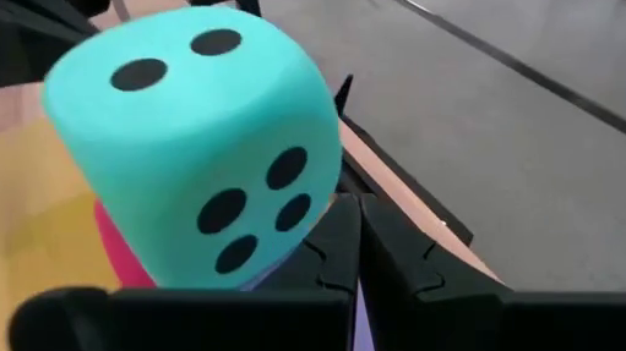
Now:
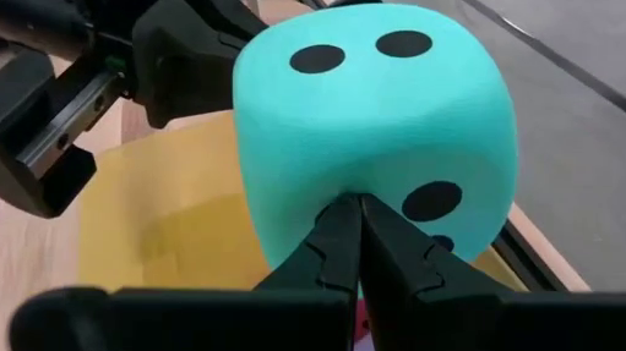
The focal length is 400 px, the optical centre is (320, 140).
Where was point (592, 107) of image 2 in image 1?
[491, 72]
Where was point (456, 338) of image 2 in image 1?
on the gripper
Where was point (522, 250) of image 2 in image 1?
[366, 187]
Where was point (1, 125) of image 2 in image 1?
moved
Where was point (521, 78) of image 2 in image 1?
[428, 54]
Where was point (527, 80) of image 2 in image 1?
[433, 54]
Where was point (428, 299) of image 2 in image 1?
on the gripper
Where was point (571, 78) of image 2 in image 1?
[471, 49]
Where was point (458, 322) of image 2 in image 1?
on the gripper
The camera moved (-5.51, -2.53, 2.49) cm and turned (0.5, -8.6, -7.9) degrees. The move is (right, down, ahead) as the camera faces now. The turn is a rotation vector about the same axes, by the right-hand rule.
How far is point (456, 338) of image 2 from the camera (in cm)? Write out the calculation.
In image 1: it moves with the camera, so can't triangulate
Depth by eye ≈ 4.5 cm
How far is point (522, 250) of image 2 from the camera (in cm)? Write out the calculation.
In image 1: (366, 187)
Lens distortion: small
Without the rotation = (366, 187) rotated by (-0.5, 8.6, 7.9) degrees = (421, 202)
Disparity in x = 421 − 522 = -101 px
Pixels from centre = 421 − 320 = 101 px
Depth = (focal length × move right − pixels from centre × move ahead) ÷ disparity = (400 × (-5.51) − 101 × 2.49) ÷ (-101) = (-2204 − 251.49) ÷ (-101) = -2455.49 ÷ (-101) = 24.3 cm
